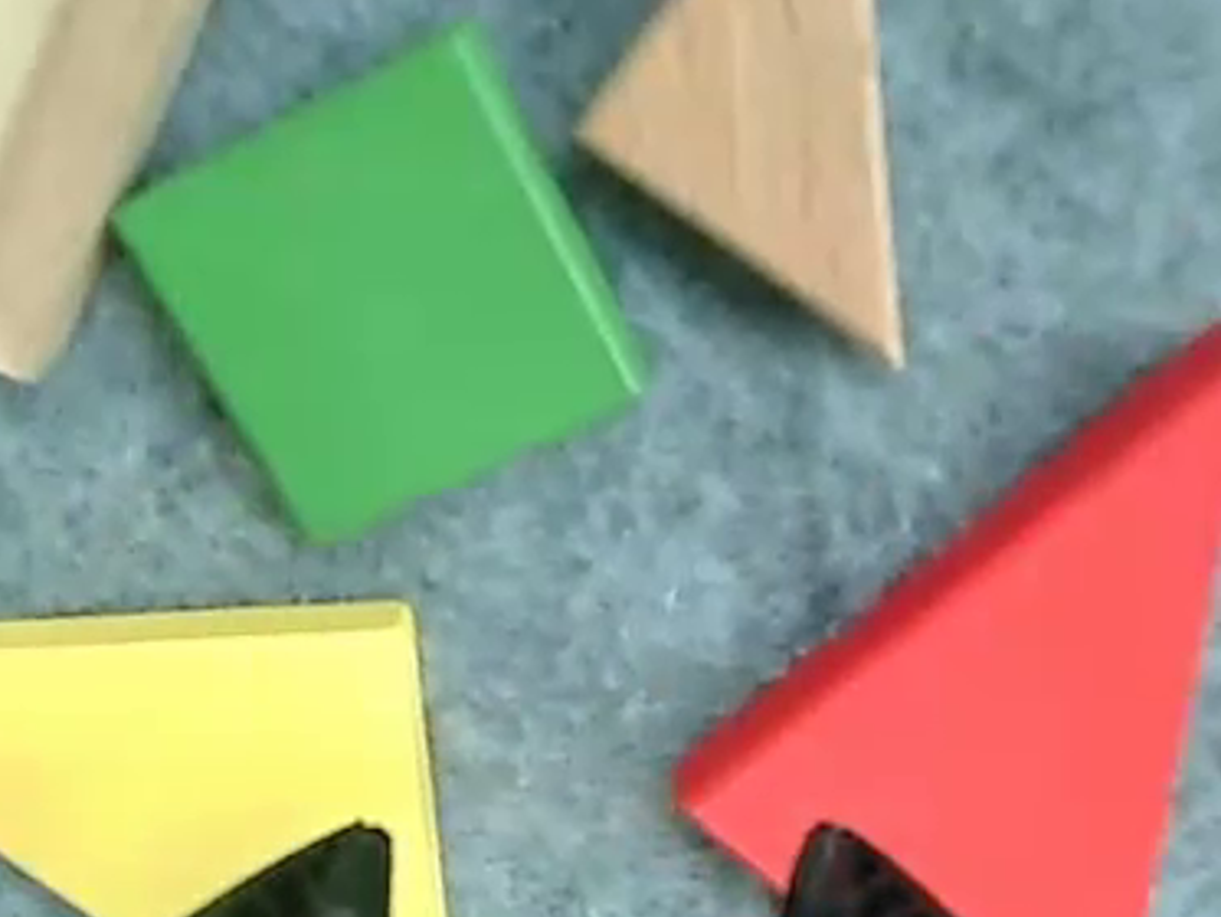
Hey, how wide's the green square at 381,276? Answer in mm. 35
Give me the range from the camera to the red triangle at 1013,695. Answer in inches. 5.7
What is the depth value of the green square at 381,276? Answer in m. 0.126
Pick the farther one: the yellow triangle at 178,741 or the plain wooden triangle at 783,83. yellow triangle
